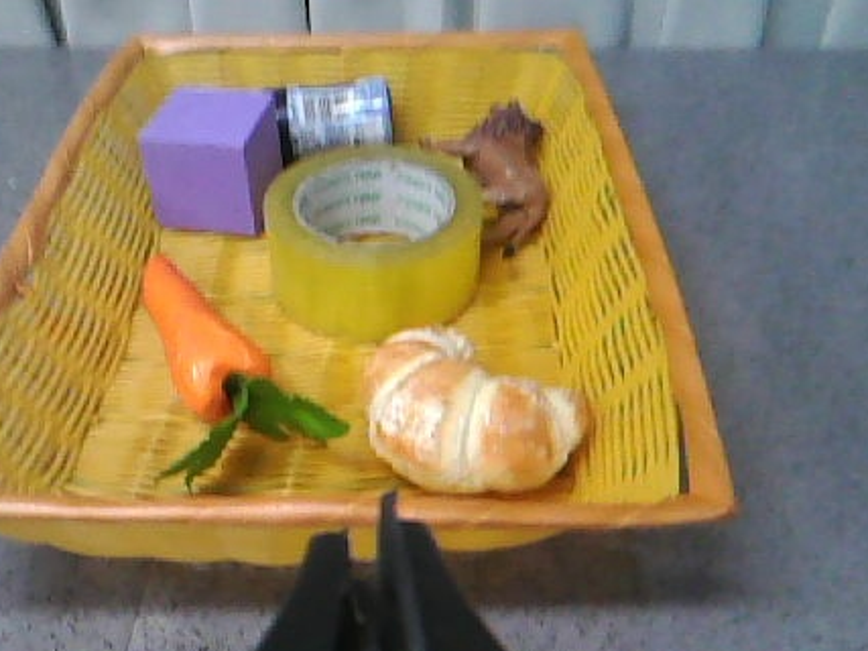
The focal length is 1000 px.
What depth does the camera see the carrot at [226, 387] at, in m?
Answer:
0.418
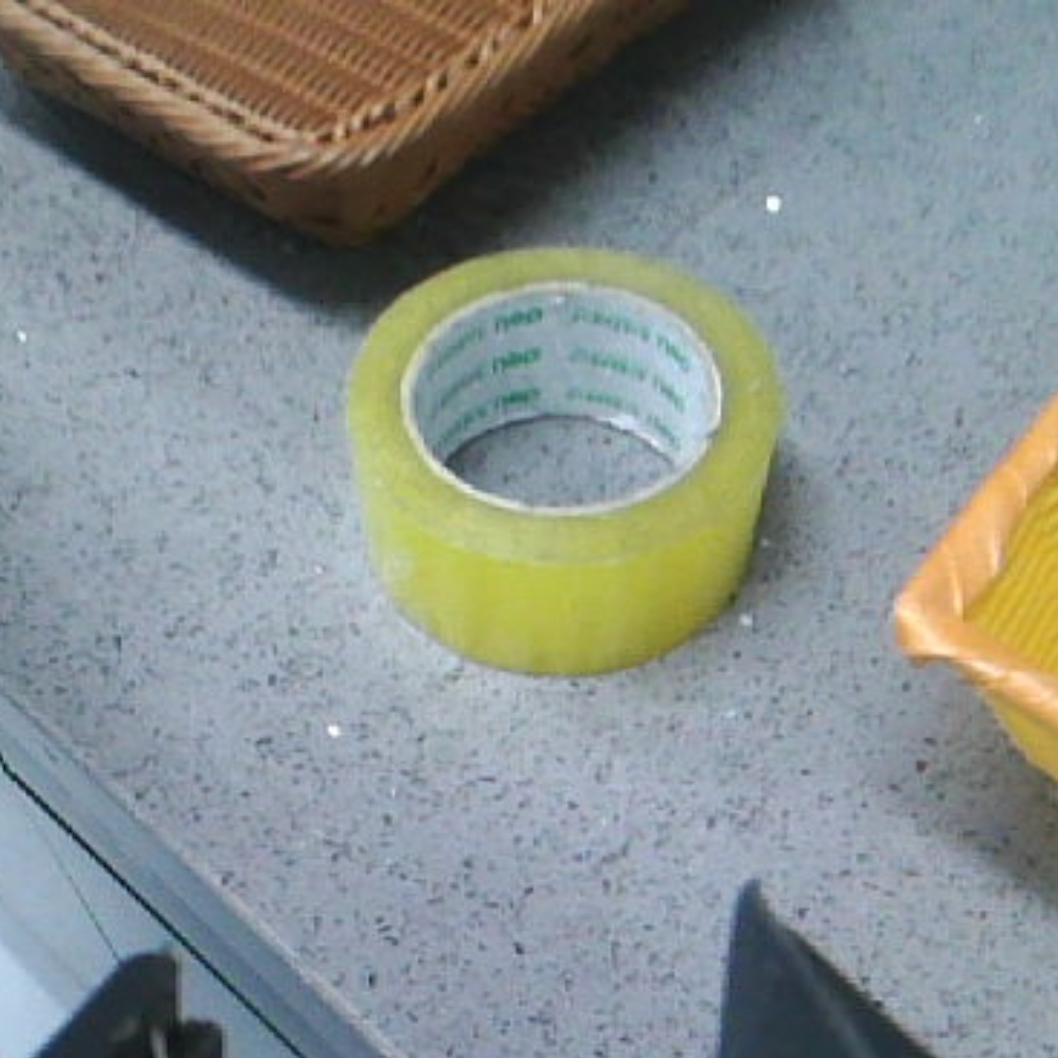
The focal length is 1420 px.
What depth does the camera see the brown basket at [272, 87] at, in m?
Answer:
0.498
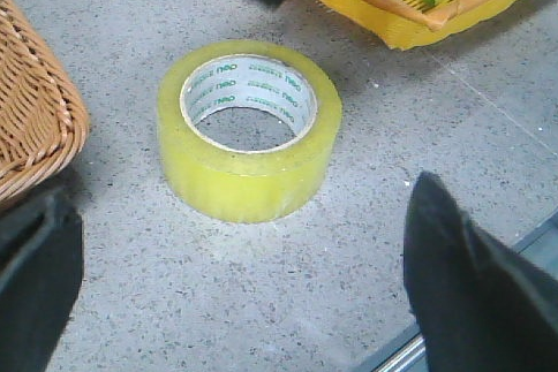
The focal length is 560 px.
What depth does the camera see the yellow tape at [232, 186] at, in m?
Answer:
0.305
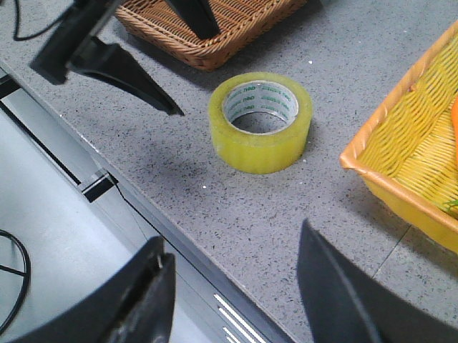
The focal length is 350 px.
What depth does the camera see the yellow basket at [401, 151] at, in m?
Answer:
0.355
